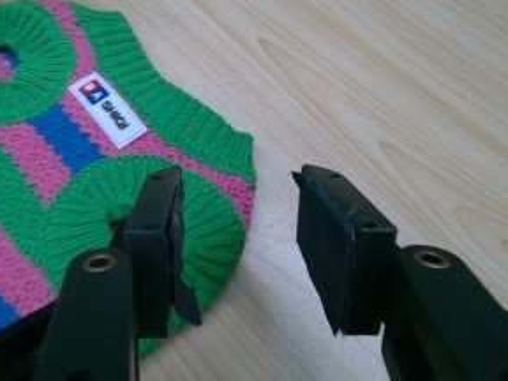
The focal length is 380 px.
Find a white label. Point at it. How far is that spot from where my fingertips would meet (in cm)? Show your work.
Where the fingertips would meet: pixel (239, 191), depth ≈ 11.2 cm
White label: pixel (99, 97), depth ≈ 16.1 cm
Forward = object depth - fingertip depth = 16.1 - 11.2 = 4.9 cm
Right of the fingertips ≈ -5.5 cm
Down from the fingertips ≈ -3.6 cm
Total distance = √(forward² + right² + down²) = √(4.9² + (-5.5)² + (-3.6)²) = 8.2 cm
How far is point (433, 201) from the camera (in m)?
0.155
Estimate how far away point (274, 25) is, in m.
0.197
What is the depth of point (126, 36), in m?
0.181
